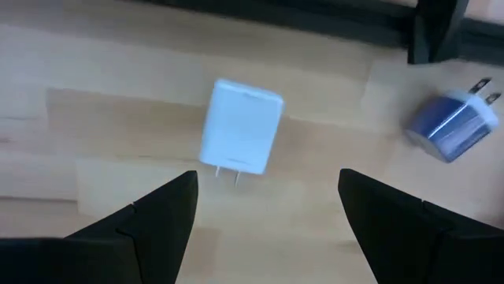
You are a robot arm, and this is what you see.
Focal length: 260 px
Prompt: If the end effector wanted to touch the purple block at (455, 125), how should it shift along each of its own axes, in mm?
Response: 106 mm to the right; 12 mm up; 43 mm forward

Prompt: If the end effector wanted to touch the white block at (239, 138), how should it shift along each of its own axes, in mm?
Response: 17 mm to the left; 8 mm up; 34 mm forward

